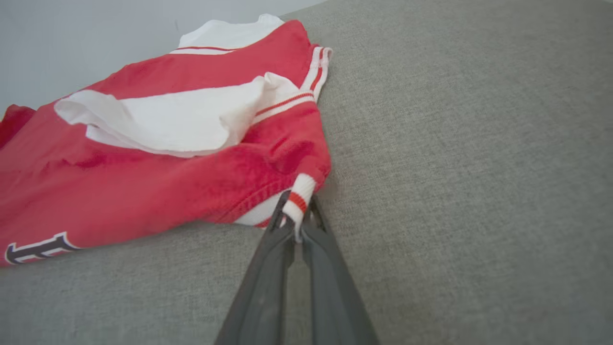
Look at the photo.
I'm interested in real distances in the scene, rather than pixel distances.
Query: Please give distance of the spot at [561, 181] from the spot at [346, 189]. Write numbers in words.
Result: nine centimetres
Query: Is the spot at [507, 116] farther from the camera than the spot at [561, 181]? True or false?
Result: true
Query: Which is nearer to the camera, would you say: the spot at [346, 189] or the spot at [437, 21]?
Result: the spot at [346, 189]
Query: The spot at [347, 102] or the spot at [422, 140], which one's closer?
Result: the spot at [422, 140]
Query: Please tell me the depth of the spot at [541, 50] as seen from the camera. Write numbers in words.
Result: fourteen centimetres
